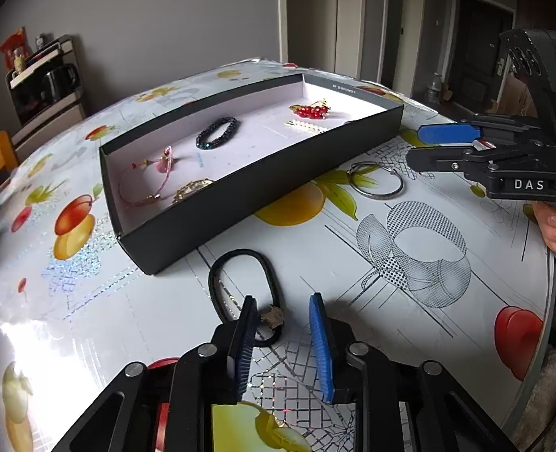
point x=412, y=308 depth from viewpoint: 5 inches
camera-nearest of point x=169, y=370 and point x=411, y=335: point x=169, y=370
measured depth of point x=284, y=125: 10 inches
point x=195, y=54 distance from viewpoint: 44 inches
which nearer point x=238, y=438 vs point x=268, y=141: point x=238, y=438
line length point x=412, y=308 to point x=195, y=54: 61 inches
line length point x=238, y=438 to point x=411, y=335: 4 inches
